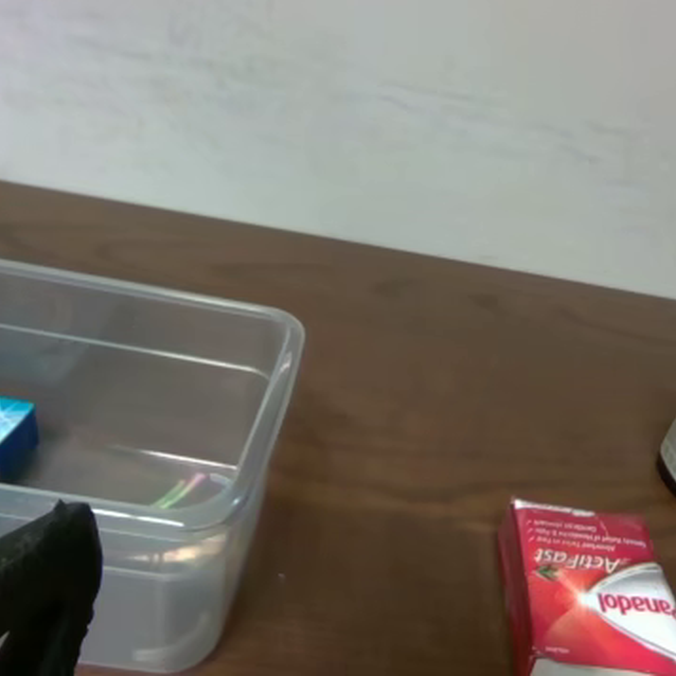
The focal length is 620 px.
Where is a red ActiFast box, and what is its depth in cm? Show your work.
Location: (593, 612)
Opposite edges: (506, 587), (669, 587)
Span in the image = 669 - 506 = 163 px
Real span ~ 6.9 cm
Distance = focal length * real span / span in the image = 620 * 6.9 / 163 = 26.2 cm
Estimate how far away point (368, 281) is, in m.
0.545
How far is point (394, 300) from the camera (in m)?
0.522
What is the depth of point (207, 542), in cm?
18.4
